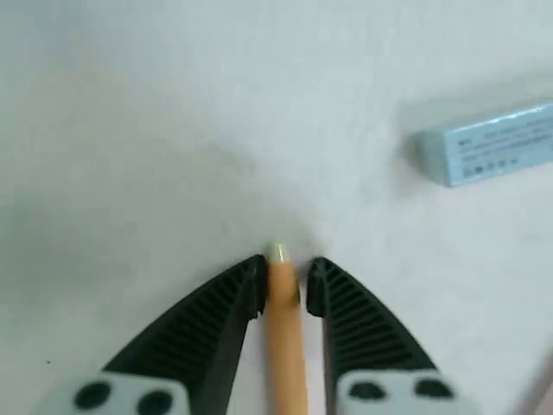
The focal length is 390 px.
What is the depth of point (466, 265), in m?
0.135
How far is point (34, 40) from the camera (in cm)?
11.6
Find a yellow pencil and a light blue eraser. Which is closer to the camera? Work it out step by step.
Yellow pencil: at (285, 347), depth ≈ 13.6 cm
Light blue eraser: at (492, 143), depth ≈ 11.2 cm
Compare the depths: 11.2 < 13.6
Answer: light blue eraser
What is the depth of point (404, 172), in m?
0.128
